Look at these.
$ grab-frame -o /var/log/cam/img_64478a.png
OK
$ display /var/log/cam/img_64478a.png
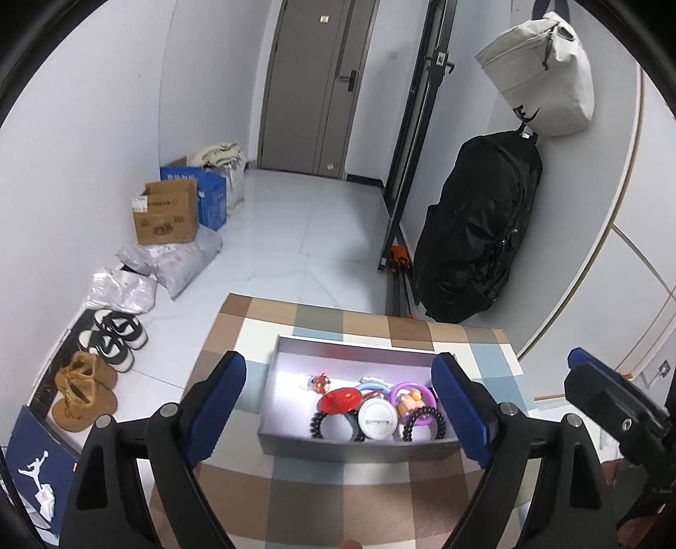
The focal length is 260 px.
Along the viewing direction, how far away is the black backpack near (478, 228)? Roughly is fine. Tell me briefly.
0.44 m, roughly.

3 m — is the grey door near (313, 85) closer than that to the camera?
yes

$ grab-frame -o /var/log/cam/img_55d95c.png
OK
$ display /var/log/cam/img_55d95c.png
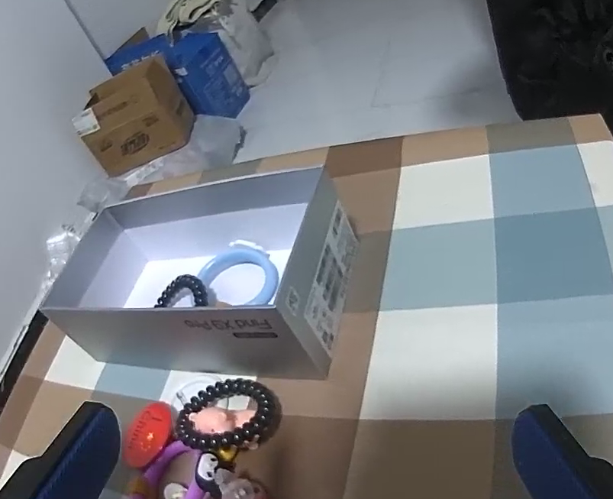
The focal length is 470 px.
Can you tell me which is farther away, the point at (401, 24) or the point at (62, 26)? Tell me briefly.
That would be the point at (401, 24).

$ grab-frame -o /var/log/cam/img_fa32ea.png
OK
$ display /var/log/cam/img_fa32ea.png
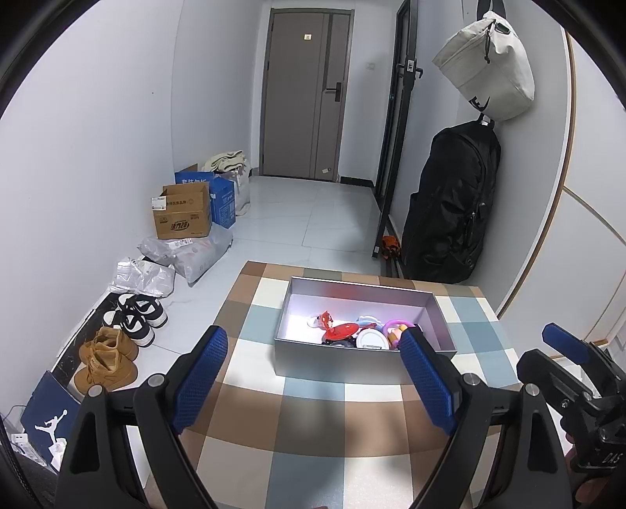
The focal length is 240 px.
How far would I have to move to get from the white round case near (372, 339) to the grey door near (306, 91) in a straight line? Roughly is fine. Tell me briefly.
2.47 m or so.

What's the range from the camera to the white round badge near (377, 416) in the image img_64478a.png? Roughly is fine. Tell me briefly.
Estimated at 0.22 m.

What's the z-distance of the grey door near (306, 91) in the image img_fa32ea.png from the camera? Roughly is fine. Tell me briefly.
About 1.92 m from the camera.

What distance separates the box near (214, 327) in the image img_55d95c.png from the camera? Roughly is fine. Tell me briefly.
Estimated at 0.22 m.

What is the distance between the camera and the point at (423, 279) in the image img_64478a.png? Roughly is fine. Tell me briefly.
It's about 0.62 m away.

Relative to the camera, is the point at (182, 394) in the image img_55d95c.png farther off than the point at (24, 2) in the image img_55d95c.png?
no

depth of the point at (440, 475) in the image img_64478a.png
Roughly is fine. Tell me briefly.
Around 0.19 m.

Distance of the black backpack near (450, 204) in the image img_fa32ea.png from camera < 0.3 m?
no

